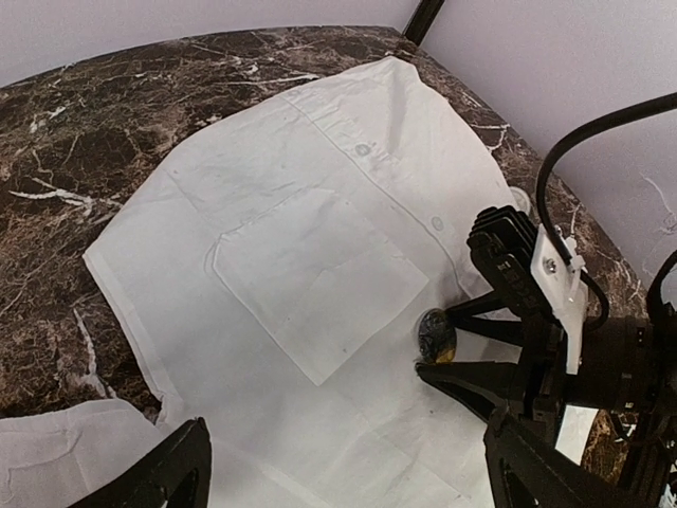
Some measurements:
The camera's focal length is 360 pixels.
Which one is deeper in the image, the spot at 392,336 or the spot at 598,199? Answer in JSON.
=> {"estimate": "spot at 598,199"}
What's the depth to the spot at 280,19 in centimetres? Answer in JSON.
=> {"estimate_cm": 44.7}
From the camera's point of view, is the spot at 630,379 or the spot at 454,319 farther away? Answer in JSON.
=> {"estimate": "spot at 454,319"}
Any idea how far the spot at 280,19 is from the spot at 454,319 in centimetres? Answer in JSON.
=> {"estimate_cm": 46.0}
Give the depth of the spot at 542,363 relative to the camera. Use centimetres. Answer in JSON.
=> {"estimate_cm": 16.6}
